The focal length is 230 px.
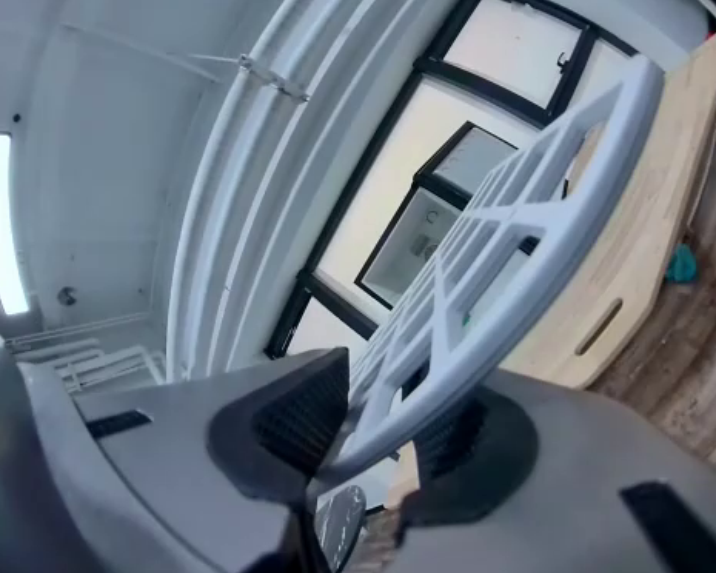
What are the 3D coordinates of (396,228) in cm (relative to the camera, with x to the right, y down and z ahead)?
(12.2, -18.1, 71.0)

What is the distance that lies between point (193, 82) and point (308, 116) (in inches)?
46.46

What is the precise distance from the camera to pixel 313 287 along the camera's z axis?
1692mm

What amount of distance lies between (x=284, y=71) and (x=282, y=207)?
76.3 centimetres

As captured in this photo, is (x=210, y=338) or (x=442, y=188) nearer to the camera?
(x=442, y=188)

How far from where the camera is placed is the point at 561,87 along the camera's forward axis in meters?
0.691

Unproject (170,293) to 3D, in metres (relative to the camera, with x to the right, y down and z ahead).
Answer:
(-1.840, 0.145, 2.000)

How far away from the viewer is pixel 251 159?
3.133ft

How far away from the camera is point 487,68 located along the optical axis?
84.9cm

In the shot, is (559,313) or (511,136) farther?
(511,136)

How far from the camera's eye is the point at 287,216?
1.341m

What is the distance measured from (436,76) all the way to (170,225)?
2446 mm

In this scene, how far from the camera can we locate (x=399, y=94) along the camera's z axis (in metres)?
1.110

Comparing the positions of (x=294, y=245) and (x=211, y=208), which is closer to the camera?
(x=211, y=208)

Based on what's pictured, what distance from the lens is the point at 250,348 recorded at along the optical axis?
1889 millimetres

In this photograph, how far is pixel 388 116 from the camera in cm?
118.2

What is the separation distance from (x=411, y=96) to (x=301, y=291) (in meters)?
1.578

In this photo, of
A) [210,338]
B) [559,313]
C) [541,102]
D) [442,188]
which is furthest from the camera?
[210,338]

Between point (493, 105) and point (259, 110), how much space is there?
1267 mm

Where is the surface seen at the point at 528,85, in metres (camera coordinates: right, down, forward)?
(0.963, -1.080, 0.786)

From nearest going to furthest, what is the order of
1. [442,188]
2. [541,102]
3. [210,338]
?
[442,188] < [541,102] < [210,338]

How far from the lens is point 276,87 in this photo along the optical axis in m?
0.757

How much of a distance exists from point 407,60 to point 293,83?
2.395ft
